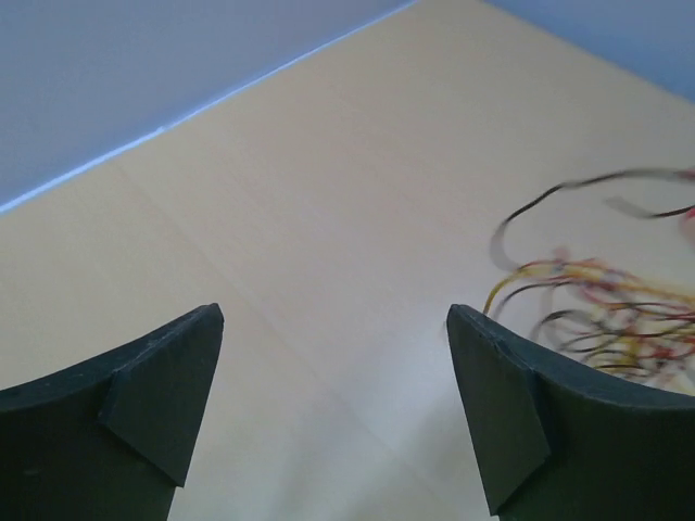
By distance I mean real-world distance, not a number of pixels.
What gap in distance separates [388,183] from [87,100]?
0.313 meters

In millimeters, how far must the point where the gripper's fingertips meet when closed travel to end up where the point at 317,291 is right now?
234

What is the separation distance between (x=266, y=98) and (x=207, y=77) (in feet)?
0.232

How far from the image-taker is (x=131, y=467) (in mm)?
90

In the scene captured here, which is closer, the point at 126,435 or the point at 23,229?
the point at 126,435

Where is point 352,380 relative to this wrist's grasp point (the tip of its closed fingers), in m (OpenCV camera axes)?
(0.007, 0.075, 0.191)

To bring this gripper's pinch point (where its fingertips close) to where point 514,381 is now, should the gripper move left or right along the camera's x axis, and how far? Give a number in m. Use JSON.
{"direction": "right", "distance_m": 0.042}

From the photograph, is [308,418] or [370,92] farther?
[370,92]

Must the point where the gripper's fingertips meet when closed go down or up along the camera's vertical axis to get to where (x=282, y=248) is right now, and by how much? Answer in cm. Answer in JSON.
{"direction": "up", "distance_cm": 3.4}

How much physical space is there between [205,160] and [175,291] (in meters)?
0.163

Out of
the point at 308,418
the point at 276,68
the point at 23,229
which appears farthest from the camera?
the point at 276,68

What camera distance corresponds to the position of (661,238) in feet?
1.408

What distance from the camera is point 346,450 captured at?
1.024 feet

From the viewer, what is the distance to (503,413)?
3.92 inches

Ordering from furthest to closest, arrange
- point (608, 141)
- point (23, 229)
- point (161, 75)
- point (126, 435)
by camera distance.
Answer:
point (608, 141) > point (161, 75) > point (23, 229) > point (126, 435)

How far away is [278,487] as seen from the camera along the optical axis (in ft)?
0.975

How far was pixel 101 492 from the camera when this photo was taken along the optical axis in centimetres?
7.9

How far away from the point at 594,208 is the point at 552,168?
0.065 m

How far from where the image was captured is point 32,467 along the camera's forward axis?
2.46 inches

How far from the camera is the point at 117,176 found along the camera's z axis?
0.444m

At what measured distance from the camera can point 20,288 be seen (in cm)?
37.1

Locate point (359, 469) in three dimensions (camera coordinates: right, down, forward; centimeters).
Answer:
(0.7, 14.7, 30.6)

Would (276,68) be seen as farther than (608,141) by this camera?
Yes

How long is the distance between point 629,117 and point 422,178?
0.974ft

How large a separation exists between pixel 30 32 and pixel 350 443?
42.3 cm

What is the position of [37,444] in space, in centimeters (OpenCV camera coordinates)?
(-4.7, 2.7, 6.3)

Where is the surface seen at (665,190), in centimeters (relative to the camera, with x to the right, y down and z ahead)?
(34.8, -8.4, 46.5)
